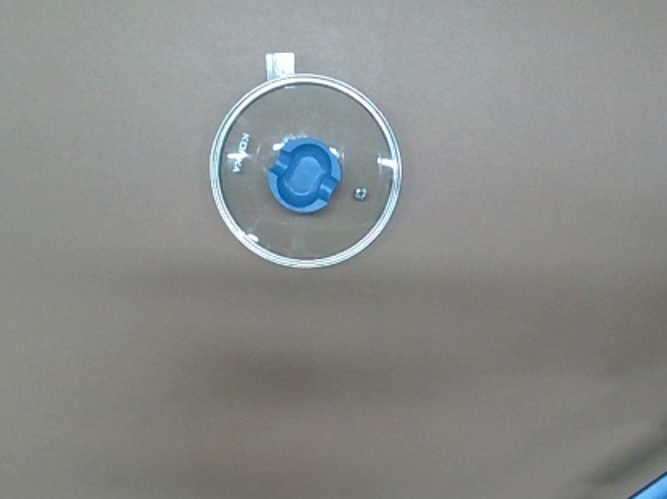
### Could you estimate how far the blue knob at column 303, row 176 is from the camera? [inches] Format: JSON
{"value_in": 21}

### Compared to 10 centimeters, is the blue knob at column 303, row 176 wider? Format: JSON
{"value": false}

